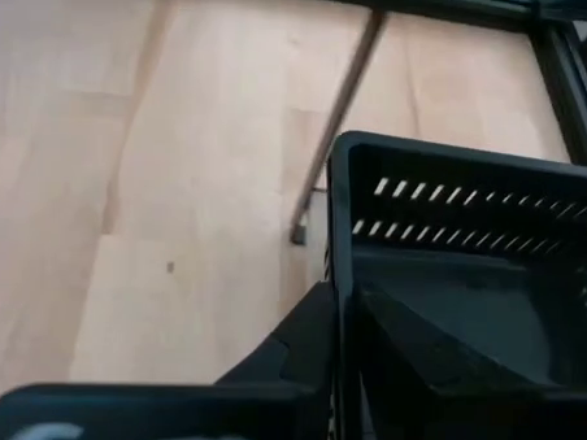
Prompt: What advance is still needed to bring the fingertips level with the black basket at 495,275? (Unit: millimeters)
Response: around 69 millimeters

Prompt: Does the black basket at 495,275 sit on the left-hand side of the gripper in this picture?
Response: no

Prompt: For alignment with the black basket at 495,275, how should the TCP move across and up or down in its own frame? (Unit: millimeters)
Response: right 75 millimeters / down 30 millimeters

